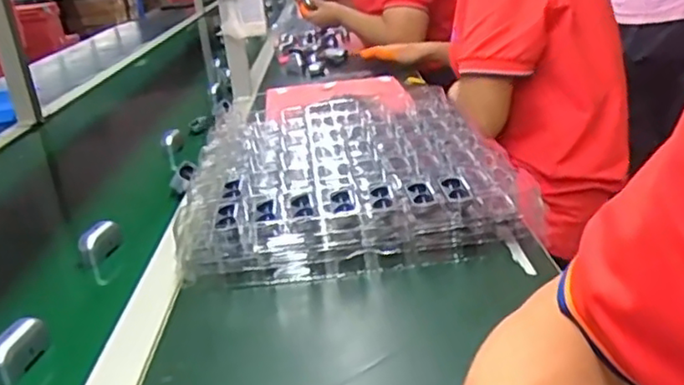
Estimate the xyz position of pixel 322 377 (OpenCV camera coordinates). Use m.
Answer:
(-0.014, 0.136, 0.475)

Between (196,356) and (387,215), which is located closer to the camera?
(196,356)

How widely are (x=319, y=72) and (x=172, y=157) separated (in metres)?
0.56

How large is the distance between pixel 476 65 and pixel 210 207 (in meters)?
0.49

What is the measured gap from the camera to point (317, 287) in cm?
60.1

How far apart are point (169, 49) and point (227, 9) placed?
1135 millimetres

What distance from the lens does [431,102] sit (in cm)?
96.5

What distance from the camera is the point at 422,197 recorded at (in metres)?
0.63

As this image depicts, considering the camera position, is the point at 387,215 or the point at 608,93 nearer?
the point at 387,215

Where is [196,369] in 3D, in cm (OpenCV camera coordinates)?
(-11.2, 13.6, 49.6)

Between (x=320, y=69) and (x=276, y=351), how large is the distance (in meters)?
1.06

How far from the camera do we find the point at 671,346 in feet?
0.88

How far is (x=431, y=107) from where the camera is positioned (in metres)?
0.95

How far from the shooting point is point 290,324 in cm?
55.9

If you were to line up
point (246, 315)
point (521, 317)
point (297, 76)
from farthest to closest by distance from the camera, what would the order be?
point (297, 76), point (246, 315), point (521, 317)

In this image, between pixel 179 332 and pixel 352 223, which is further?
pixel 352 223

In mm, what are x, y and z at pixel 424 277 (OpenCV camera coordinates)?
(77, 79, 598)

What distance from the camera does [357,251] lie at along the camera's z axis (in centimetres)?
60.1

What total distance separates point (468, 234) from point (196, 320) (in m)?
0.26

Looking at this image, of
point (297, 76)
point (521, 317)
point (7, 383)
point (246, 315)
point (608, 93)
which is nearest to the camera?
point (521, 317)

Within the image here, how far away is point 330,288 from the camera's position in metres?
0.60

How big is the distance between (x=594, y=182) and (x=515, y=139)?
134 mm

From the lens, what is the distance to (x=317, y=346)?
525 millimetres
